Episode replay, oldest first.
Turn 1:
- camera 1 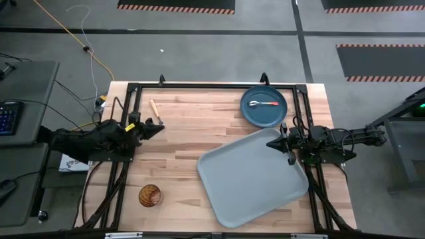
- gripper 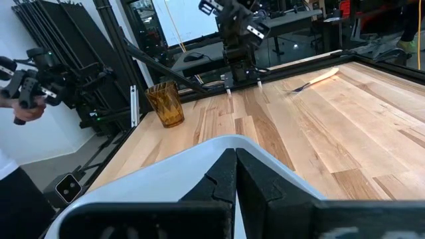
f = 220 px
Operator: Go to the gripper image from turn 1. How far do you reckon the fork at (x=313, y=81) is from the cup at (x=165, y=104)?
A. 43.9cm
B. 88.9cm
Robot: A. 43.9cm
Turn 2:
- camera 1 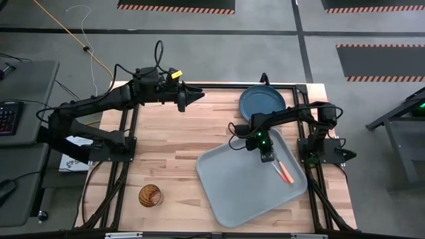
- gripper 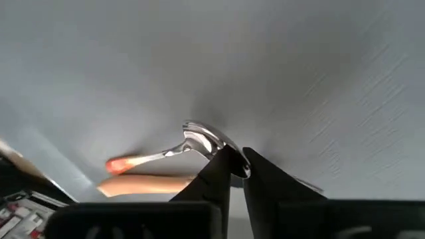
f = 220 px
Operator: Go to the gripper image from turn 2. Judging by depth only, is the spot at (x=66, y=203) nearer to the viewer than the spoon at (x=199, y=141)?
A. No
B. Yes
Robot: A. No
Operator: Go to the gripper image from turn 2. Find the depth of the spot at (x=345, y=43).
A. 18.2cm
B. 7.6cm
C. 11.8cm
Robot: B. 7.6cm
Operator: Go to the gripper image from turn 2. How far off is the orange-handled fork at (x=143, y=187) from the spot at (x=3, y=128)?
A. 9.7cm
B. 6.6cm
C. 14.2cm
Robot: C. 14.2cm
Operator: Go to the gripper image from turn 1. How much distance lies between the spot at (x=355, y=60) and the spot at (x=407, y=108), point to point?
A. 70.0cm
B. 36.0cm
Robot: B. 36.0cm
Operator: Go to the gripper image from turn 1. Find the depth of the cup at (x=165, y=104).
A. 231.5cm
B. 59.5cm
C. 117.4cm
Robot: B. 59.5cm
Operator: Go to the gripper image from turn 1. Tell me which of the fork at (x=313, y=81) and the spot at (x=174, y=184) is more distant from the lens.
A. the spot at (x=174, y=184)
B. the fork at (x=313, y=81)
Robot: B. the fork at (x=313, y=81)
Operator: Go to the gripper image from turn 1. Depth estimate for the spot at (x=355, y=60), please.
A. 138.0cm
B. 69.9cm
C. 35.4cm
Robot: B. 69.9cm
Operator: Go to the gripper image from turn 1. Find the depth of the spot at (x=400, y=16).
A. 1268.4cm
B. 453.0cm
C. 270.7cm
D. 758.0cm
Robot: C. 270.7cm
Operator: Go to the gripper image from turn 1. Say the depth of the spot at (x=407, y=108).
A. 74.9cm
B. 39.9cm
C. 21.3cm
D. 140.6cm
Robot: B. 39.9cm
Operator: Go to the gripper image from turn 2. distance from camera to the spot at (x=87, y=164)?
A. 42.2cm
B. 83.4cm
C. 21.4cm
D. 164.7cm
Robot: C. 21.4cm
